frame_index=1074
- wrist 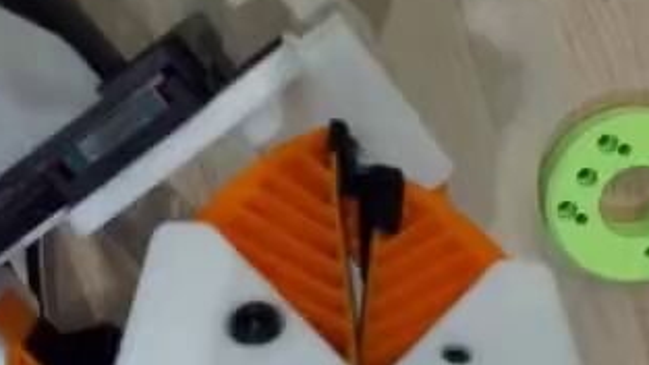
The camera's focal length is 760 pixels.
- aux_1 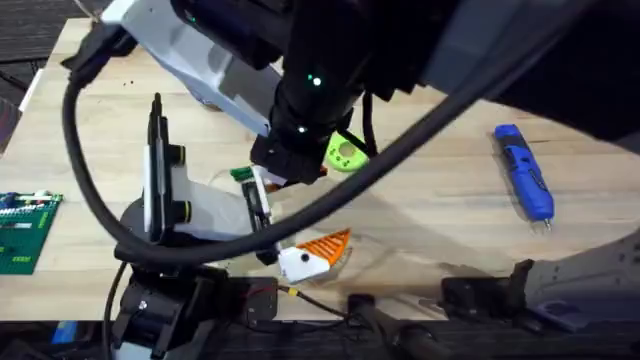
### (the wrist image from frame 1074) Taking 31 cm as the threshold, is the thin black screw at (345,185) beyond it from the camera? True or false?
false

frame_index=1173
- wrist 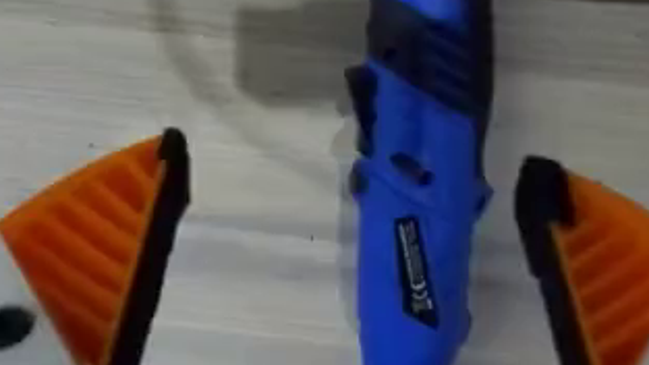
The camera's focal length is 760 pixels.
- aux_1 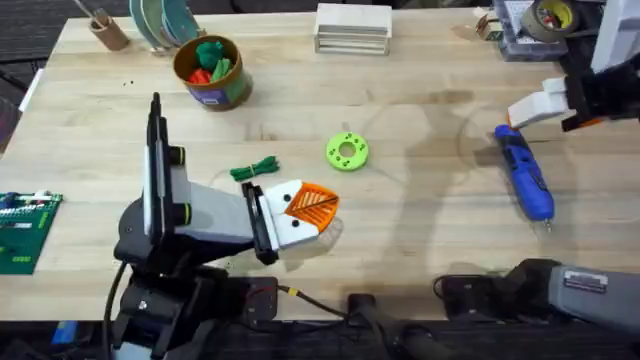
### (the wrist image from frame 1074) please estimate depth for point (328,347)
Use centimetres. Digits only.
14.9

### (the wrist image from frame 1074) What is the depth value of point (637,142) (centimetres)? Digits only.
35.7

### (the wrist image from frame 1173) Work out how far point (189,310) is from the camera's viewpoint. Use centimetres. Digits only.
36.3

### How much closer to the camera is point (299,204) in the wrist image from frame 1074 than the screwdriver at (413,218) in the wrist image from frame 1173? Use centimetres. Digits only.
11.0

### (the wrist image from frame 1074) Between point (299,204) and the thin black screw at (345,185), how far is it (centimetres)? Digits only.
1.2

